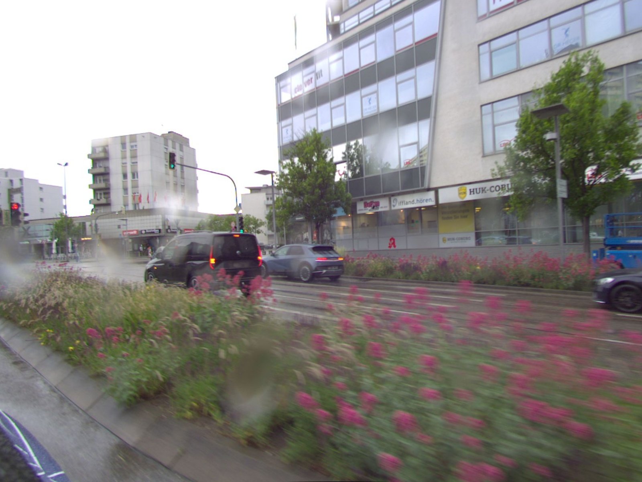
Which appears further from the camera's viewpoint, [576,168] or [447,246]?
[447,246]

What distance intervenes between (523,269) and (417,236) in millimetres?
15285

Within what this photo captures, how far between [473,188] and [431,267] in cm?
1013

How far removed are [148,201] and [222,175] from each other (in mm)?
52694

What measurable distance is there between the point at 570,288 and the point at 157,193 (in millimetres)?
81179

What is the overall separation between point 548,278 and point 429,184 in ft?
45.7

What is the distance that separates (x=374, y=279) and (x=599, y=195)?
1020 cm

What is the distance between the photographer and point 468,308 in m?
8.73

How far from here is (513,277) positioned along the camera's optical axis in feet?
43.7

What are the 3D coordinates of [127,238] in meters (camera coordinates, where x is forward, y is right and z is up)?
(69.05, -32.40, 0.44)

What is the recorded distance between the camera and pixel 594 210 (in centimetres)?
1626

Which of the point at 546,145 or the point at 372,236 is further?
the point at 372,236

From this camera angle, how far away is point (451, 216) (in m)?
26.5

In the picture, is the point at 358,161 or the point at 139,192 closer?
the point at 358,161

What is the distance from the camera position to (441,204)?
27035mm

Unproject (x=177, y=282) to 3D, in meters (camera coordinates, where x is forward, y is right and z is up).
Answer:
(8.03, -2.81, -0.79)

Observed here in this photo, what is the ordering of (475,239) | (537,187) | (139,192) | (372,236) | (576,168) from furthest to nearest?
1. (139,192)
2. (372,236)
3. (475,239)
4. (537,187)
5. (576,168)

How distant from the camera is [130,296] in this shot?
24.5 ft

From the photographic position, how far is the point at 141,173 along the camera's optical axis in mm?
80632

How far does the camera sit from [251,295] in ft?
38.2

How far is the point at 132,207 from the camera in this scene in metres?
81.4

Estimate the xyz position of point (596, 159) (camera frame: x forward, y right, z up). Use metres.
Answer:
(15.72, 11.20, 3.21)

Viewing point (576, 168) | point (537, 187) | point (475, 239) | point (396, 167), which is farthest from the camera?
point (396, 167)
